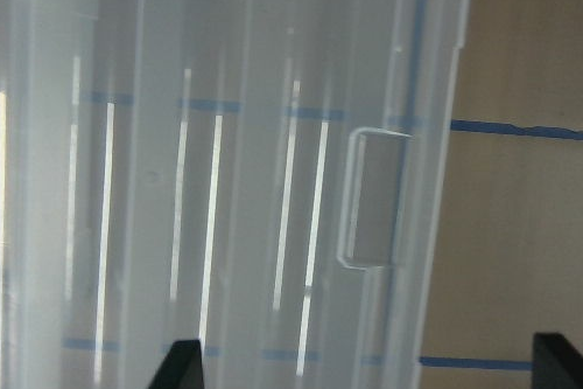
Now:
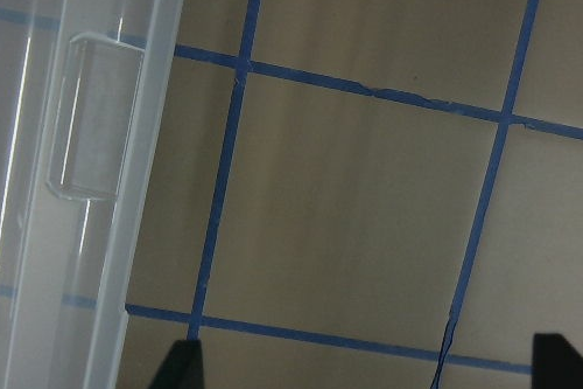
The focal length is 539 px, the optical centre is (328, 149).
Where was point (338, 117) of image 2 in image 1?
[496, 158]
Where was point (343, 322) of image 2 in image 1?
[517, 347]
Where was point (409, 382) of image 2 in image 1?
out of view
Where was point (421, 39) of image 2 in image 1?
[564, 78]
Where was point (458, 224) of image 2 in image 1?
out of view
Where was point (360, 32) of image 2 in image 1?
[509, 79]
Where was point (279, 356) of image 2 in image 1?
[461, 386]
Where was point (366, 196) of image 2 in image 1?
[528, 227]
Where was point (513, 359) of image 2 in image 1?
out of view
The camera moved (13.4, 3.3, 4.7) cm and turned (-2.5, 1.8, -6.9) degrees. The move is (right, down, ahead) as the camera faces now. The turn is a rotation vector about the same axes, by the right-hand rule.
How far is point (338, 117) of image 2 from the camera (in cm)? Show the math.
In image 1: (496, 158)
Lens distortion: small
With the camera's turn undone = (496, 158) rotated by (2.5, -1.8, 6.9) degrees = (477, 153)
Parallax in x = 477 - 338 = 139 px
Pixels from centre = 477 - 328 = 149 px
Depth = (focal length * move right - pixels from centre * move ahead) / parallax = (539 * 13.4 - 149 * 4.7) / 139 = (7222.6 - 700.3) / 139 = 6522.3 / 139 = 46.9 cm
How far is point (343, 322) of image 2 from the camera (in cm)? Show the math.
In image 1: (517, 347)
Lens distortion: small
With the camera's turn undone = (517, 347) rotated by (2.5, -1.8, 6.9) degrees = (472, 339)
Parallax in x = 472 - 343 = 129 px
Pixels from centre = 472 - 328 = 144 px
Depth = (focal length * move right - pixels from centre * move ahead) / parallax = (539 * 13.4 - 144 * 4.7) / 129 = (7222.6 - 676.8) / 129 = 6545.8 / 129 = 50.7 cm
